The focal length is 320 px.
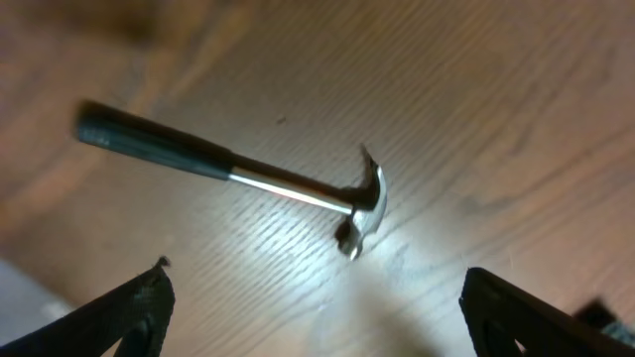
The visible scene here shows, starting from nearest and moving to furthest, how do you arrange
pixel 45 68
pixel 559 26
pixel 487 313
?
1. pixel 487 313
2. pixel 45 68
3. pixel 559 26

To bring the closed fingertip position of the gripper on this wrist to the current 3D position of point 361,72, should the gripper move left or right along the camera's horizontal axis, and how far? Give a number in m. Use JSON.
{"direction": "right", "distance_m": 0.028}

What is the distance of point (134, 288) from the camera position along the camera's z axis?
0.077m

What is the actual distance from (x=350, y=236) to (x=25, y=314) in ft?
0.714

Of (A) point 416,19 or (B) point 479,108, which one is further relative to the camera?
(B) point 479,108

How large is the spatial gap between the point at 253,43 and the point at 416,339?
0.270 m

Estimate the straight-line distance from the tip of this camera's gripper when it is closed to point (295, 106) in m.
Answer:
0.123

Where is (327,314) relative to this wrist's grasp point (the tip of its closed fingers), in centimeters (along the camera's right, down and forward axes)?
(1.1, 7.4, 15.8)

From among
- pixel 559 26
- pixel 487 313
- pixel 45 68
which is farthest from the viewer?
pixel 559 26

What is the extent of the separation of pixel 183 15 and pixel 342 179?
0.428ft

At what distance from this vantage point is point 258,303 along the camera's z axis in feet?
0.777

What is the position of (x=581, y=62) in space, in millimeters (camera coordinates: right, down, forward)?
(179, -77, 214)

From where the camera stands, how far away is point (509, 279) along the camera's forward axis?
27.5 cm

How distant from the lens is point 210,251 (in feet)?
0.703

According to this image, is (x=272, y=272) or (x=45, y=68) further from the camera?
(x=272, y=272)

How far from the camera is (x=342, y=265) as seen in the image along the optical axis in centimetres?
23.8

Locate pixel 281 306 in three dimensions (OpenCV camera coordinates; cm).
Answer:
(-2.5, 9.8, 24.2)

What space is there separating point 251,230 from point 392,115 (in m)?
0.118

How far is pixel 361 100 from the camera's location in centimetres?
19.7

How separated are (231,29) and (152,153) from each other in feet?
0.264

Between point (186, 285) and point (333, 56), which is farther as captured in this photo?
point (186, 285)

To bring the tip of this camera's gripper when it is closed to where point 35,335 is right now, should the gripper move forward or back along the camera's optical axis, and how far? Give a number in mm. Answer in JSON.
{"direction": "back", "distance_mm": 37}

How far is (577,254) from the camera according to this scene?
0.917 feet

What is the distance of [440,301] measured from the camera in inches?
10.63

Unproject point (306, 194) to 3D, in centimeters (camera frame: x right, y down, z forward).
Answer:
(-0.5, 1.1, 20.7)

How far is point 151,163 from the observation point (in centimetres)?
18.7

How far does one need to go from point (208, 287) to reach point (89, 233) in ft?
0.268
